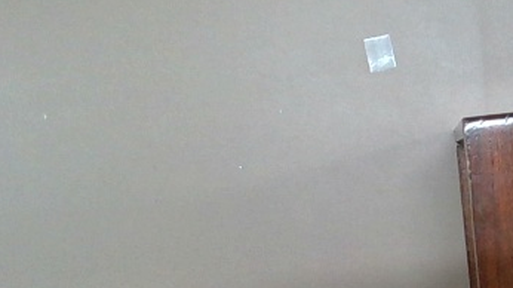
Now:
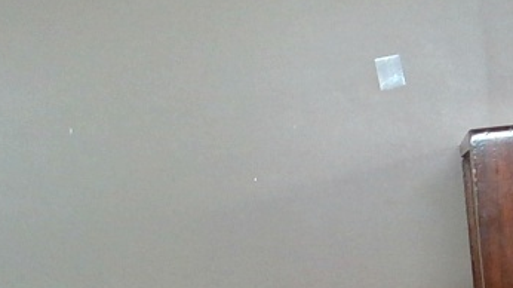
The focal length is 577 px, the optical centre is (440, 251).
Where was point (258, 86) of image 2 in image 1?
[242, 69]
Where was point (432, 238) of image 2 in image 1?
[425, 227]
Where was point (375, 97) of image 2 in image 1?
[365, 79]
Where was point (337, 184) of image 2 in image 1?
[326, 172]
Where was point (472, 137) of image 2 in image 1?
[466, 125]
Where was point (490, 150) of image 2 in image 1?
[485, 140]
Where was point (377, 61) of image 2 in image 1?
[366, 41]
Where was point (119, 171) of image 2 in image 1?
[98, 159]
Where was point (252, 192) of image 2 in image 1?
[238, 180]
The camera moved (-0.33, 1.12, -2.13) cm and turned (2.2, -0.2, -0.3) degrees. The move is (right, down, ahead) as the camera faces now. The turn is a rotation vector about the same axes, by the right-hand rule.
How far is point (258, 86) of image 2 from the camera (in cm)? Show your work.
In image 1: (242, 69)
Lens distortion: small
Without the rotation = (242, 69) rotated by (-2.2, 0.2, 0.3) degrees = (247, 92)
Disparity in x = 247 - 258 = -11 px
Pixels from centre = 247 - 440 = -193 px
Depth = (focal length * move right - pixels from centre * move ahead) / disparity = (577 * (-0.33) - (-193) * (-2.13)) / (-11) = (-190.41 - 411.09) / (-11) = -601.5 / (-11) = 54.7 cm
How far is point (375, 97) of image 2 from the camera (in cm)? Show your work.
In image 1: (365, 79)
Lens distortion: small
Without the rotation = (365, 79) rotated by (-2.2, 0.2, 0.3) degrees = (369, 103)
Disparity in x = 369 - 375 = -6 px, too small to triangulate
Depth by eye ≈ 54.9 cm
